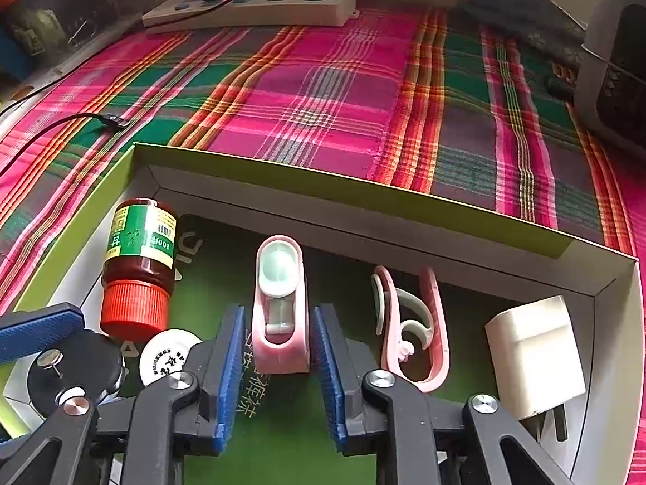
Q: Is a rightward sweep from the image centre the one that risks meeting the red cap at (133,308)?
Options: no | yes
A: no
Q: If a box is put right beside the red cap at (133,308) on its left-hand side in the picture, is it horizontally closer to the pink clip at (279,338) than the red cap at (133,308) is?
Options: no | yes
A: no
